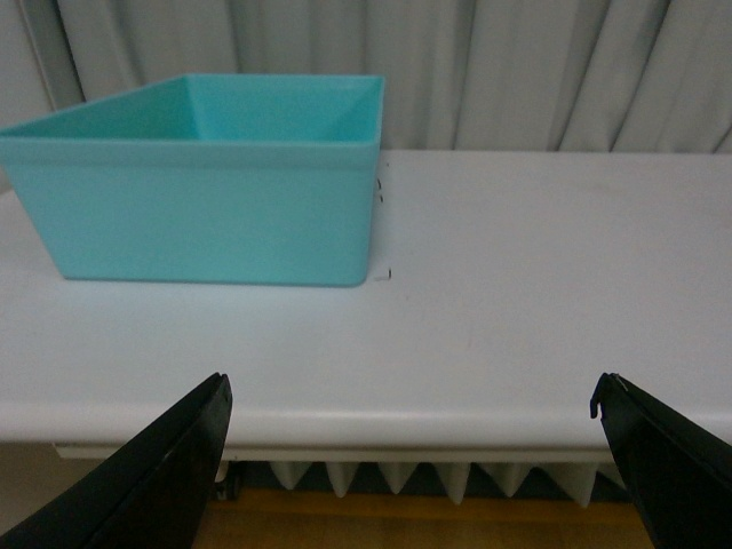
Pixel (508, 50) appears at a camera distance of fifty-six centimetres.
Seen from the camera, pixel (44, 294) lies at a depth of thirty-five centimetres.
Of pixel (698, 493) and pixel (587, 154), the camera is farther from pixel (587, 154).
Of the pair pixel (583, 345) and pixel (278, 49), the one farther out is pixel (278, 49).
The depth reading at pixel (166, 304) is thirty-four centimetres.
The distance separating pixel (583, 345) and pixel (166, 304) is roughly thirty centimetres.
